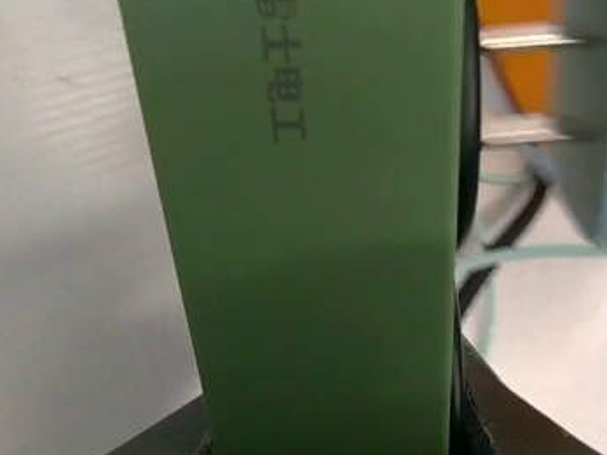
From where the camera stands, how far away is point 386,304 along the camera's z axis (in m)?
0.074

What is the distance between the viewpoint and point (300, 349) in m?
0.077

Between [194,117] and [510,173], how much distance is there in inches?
8.29

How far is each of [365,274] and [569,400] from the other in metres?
0.223

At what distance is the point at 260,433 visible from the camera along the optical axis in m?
0.083

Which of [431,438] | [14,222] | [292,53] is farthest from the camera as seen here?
[14,222]

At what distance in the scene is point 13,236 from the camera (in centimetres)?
16.4

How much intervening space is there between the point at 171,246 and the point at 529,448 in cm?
4.9

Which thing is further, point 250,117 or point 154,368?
point 154,368

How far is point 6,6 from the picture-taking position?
0.169 metres

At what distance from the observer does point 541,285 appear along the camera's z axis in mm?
260

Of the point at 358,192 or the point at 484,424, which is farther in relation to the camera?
the point at 484,424

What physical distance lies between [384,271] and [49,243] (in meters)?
0.117

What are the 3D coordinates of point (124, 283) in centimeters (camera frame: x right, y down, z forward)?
(-4.3, 1.4, 17.6)

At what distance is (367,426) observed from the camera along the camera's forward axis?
0.082 metres

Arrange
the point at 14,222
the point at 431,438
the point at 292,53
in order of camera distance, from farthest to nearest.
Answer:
1. the point at 14,222
2. the point at 431,438
3. the point at 292,53

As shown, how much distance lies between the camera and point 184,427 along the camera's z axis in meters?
0.096

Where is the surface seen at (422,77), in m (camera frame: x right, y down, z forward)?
(0.011, -0.014, 0.063)

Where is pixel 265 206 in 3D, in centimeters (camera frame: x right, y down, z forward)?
(-0.3, -0.2, 6.9)

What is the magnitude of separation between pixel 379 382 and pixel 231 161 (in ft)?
0.103

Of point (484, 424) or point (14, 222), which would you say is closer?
point (484, 424)

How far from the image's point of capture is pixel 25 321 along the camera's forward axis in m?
0.163

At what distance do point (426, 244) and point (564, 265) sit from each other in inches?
8.69
